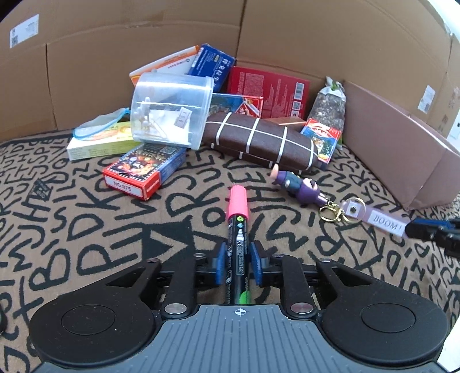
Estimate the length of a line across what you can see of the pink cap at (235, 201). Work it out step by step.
Real size ≈ 1.5 cm
Opposite edges: (229, 201), (247, 202)
Apparent size = √((247 - 229)² + (202 - 201)²) = 18 px
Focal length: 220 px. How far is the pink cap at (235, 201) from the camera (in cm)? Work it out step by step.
Distance from the camera = focal length · real size / apparent size = 220 · 1.5 / 18 = 18.3 cm
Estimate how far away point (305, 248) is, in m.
0.180
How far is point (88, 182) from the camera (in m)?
0.202
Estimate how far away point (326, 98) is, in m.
0.345
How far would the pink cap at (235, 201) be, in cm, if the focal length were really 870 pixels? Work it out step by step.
Distance from the camera = focal length · real size / apparent size = 870 · 1.5 / 18 = 72.5 cm
